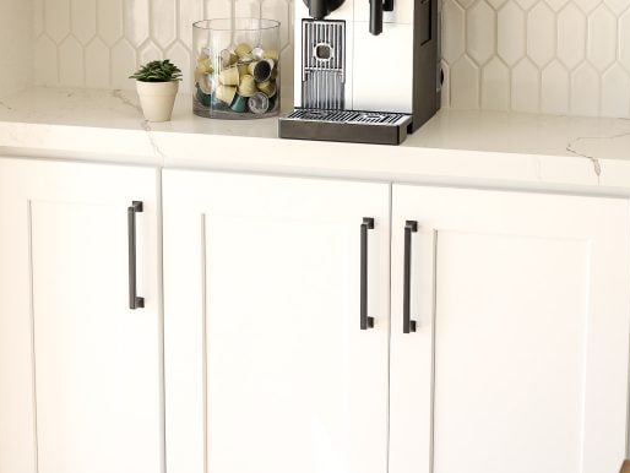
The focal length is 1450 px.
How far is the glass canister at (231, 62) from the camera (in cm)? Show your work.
Endpoints: (237, 18), (237, 118)
Real size ≈ 18.4 cm
Apparent size = 118 - 18 = 100 px
Depth = focal length · real size / apparent size = 1450 · 18.4 / 100 = 266.8 cm
